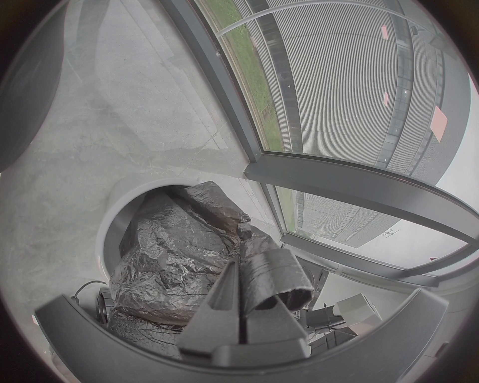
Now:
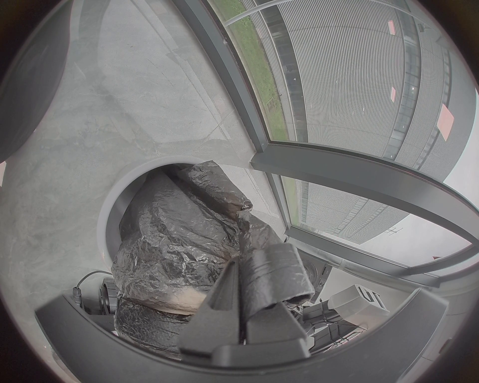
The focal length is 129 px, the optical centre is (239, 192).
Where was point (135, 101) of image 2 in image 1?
[129, 115]
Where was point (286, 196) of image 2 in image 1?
[280, 204]
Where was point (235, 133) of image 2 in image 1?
[228, 144]
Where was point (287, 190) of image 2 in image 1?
[282, 198]
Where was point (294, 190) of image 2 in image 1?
[289, 197]
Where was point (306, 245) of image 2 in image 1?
[302, 252]
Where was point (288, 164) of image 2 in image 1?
[281, 175]
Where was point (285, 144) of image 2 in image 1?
[279, 154]
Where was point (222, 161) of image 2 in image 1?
[216, 172]
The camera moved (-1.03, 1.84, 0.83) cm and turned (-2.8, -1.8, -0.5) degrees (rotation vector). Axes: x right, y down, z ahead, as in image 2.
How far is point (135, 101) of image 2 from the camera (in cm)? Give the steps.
Match in image 1: (129, 115)
Lens distortion: too large to triangulate
Depth by eye ≈ 22.6 cm
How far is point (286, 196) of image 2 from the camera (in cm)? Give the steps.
Match in image 1: (280, 204)
Lens distortion: small
Without the rotation = (280, 204) rotated by (2.8, 1.8, 0.5) degrees = (284, 198)
Parallax in x = 284 - 286 = -2 px, too small to triangulate
Depth by eye ≈ 114.3 cm
